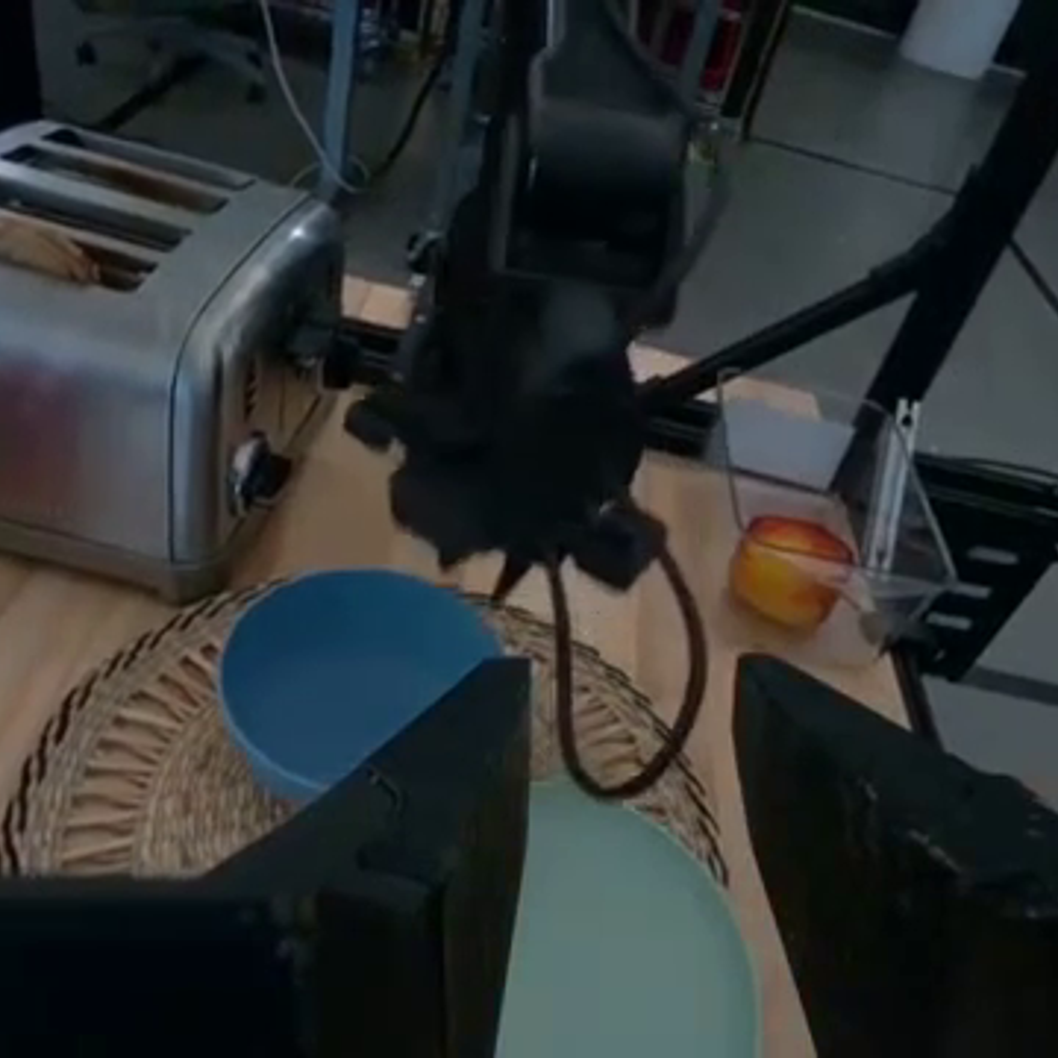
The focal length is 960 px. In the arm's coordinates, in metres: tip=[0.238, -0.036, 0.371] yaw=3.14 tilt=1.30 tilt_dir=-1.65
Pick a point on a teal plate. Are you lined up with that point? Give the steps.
Teal plate: at (627, 968)
Going straight down, the gripper lands: below the image
Offset right in the image ≈ 0.116 m
Offset up in the image ≈ 0.175 m
Image right, in the arm's axes = (cos(yaw), sin(yaw)) = (cos(3.14), sin(3.14)) = (-1.000, 0.002)
Image up, in the arm's axes = (-sin(yaw), cos(yaw)) = (-0.002, -1.000)
Move = offset right × image right + offset up × image up = 0.116 × (-1.000, 0.002) + 0.175 × (-0.002, -1.000) = (-0.116, -0.175) m
Target = tip + move = (0.238, -0.036) + (-0.116, -0.175) = (0.122, -0.211) m
Length of the move = √((-0.116)² + (-0.175)²) = 0.210 m
Lined up (within 0.02 m)? 0.210 ≥ 0.02, so no
